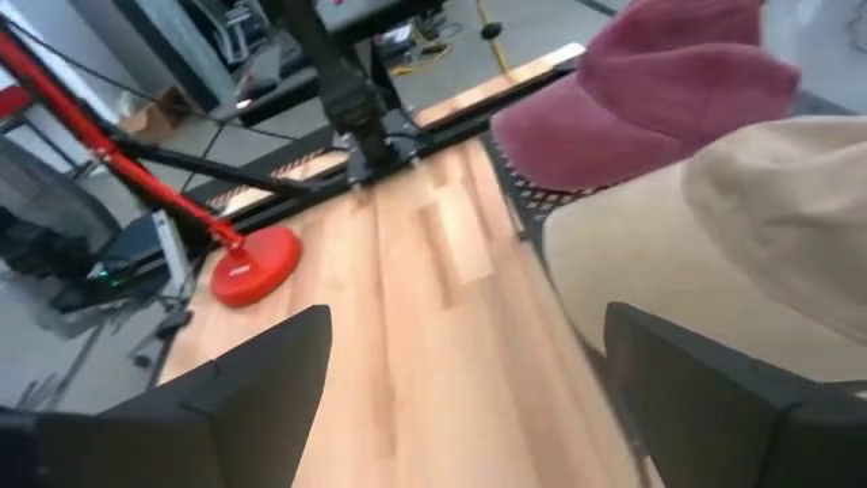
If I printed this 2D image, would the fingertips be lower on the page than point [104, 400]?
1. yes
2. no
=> 2.
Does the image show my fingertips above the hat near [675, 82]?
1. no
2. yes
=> 1.
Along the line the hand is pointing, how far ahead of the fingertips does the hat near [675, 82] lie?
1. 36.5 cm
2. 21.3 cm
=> 2.
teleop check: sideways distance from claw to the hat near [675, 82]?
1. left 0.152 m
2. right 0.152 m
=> 2.
